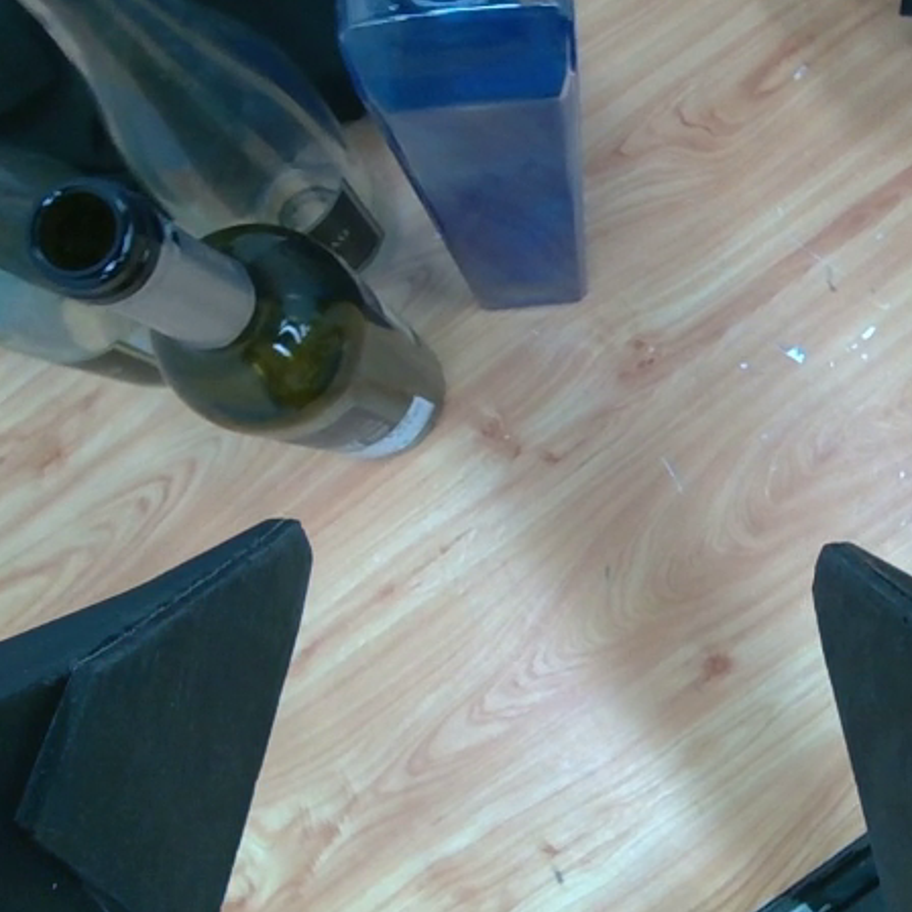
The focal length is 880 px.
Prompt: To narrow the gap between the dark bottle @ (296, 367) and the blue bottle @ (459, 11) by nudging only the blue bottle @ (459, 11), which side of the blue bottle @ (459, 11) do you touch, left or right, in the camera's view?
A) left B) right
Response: B

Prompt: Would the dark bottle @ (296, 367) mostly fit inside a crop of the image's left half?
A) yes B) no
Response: A

